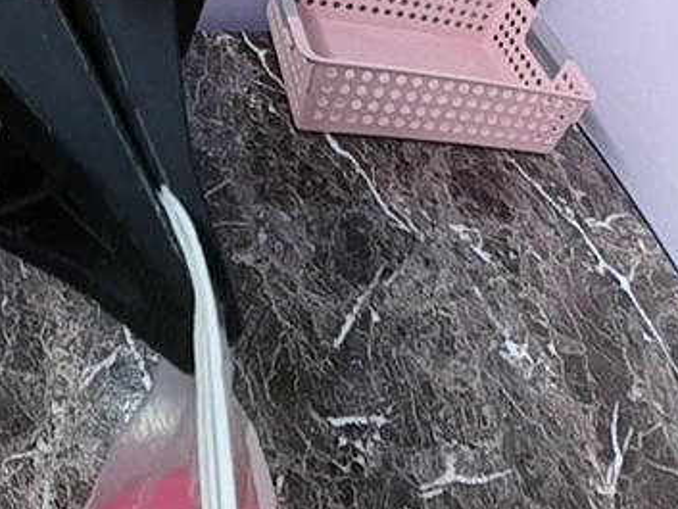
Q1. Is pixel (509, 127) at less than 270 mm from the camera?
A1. nope

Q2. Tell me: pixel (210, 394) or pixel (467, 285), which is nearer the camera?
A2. pixel (210, 394)

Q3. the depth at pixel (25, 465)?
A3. approx. 320 mm

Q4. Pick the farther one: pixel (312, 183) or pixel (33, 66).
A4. pixel (312, 183)

